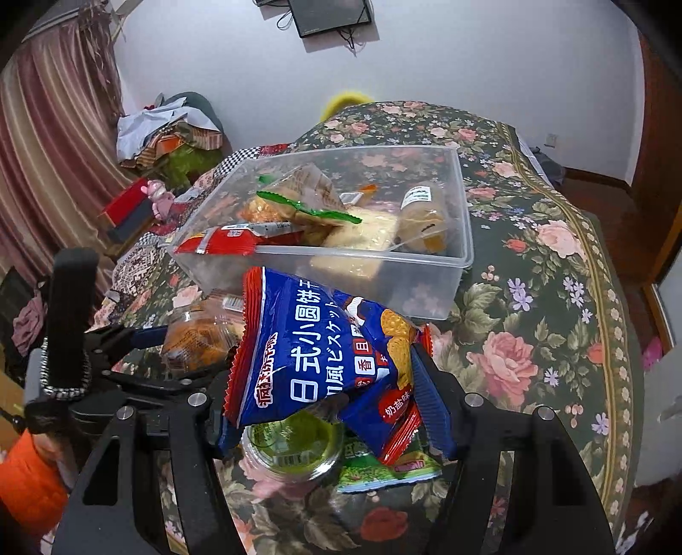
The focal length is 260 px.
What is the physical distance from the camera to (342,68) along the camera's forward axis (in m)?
1.101

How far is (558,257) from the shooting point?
0.572 feet

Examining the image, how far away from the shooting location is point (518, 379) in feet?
0.467

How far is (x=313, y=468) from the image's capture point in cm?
11.2

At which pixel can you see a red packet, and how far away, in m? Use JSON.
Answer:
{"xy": [222, 243], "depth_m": 0.190}

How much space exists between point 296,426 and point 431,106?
78.4 cm

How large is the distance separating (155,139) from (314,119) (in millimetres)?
979

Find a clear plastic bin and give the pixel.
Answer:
(463, 239)

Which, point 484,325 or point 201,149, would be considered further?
point 201,149

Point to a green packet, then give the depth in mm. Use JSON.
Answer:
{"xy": [384, 470], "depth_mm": 116}

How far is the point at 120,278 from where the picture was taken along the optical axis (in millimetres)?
698

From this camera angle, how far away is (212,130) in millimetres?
1343

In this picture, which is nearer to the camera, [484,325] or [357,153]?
[484,325]

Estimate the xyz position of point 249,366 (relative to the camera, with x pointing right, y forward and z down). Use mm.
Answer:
(-26, 77, 26)

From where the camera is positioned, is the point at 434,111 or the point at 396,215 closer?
the point at 396,215

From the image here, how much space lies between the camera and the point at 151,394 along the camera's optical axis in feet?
0.388

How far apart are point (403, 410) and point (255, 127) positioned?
1.827m

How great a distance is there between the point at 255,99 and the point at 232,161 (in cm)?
70.0

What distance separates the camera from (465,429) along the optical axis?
0.062 m

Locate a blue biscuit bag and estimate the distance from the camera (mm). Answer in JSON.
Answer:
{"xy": [324, 354], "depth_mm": 87}

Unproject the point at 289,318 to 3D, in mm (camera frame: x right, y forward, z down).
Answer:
(-15, 90, 12)

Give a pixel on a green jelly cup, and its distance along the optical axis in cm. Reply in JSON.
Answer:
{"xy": [294, 444], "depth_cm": 12.0}

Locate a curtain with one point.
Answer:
(56, 141)
